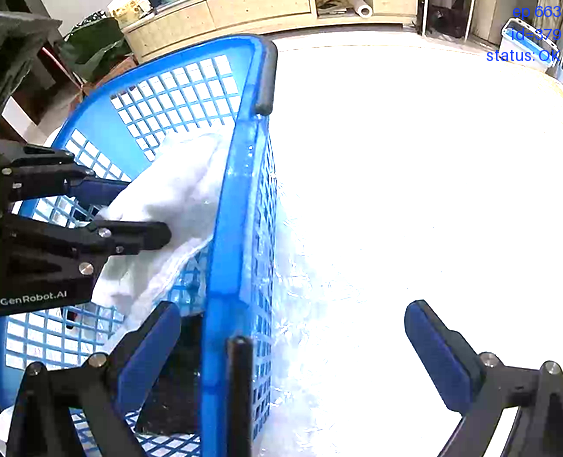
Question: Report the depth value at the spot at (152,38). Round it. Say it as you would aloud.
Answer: One hundred thirteen centimetres.

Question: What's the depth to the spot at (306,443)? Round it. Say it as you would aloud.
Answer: Fourteen centimetres.

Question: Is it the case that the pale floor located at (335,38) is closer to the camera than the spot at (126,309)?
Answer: No.

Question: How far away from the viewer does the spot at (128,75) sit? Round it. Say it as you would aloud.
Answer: Fifteen centimetres.

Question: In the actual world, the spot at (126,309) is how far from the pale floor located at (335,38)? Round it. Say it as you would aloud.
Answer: One hundred forty-five centimetres.

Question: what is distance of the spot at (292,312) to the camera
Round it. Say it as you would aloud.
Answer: Eighteen centimetres.

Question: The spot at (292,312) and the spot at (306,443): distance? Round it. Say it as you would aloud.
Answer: Ten centimetres.

